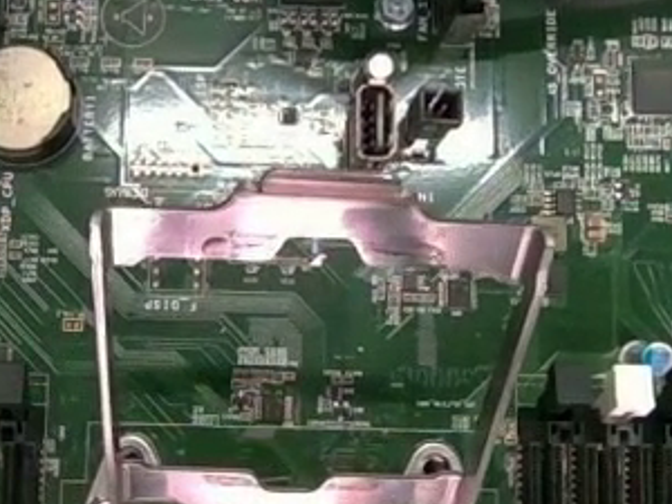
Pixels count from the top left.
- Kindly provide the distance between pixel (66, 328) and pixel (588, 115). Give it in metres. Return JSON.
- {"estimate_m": 0.108}
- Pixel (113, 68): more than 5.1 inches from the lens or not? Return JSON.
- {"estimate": true}
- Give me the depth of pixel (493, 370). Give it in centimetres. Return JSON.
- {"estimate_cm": 16.8}
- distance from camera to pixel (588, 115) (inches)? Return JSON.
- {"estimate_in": 7.1}
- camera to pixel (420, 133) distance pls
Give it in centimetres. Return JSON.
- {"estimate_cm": 17.2}
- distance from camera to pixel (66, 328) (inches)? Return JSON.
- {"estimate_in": 6.3}
